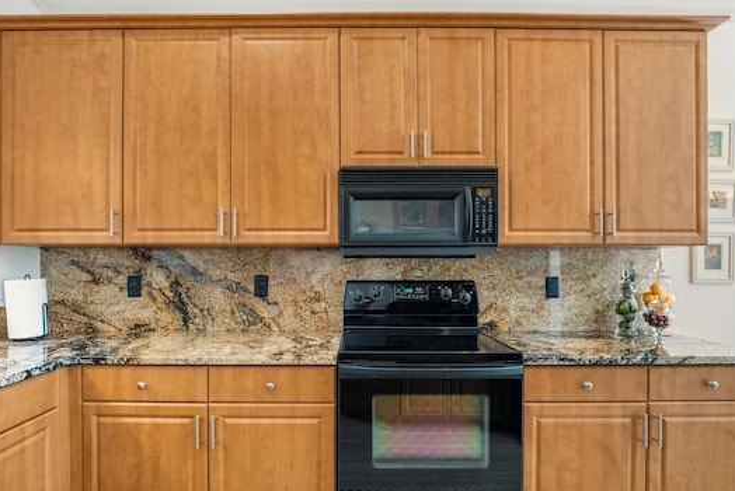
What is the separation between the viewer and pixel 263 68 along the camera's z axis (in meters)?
2.33

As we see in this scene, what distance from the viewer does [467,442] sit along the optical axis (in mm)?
2000

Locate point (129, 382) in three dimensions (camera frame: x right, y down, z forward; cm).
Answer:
(-94, 54, 199)

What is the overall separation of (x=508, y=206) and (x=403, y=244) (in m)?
0.51

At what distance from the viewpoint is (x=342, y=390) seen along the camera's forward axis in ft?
6.50

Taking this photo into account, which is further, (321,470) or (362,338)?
(362,338)

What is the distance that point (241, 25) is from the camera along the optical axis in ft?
7.66

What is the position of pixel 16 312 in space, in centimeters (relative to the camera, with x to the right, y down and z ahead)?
(-158, 30, 225)

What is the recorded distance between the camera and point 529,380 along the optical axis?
204 centimetres

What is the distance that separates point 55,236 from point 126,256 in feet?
1.26

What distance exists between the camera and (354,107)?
7.68ft

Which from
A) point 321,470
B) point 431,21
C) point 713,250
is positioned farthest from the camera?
point 713,250

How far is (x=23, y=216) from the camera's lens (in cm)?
230

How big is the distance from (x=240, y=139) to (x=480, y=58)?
1150 millimetres

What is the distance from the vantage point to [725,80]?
2.90 m

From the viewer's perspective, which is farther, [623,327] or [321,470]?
[623,327]

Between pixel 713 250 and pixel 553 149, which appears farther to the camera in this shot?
pixel 713 250

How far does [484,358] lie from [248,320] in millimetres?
1242

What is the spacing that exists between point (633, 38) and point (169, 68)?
2119 millimetres

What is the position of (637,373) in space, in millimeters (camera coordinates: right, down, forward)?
(1062, 506, 2050)

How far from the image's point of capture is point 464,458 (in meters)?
2.00

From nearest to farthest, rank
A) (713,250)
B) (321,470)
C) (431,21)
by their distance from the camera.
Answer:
(321,470) → (431,21) → (713,250)

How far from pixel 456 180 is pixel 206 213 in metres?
1.14
